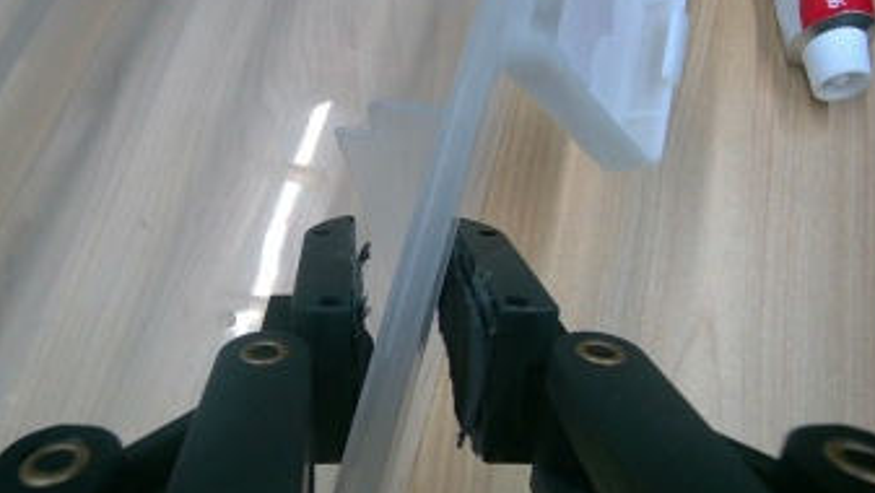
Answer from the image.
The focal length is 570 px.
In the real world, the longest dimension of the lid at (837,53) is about 0.8 in.
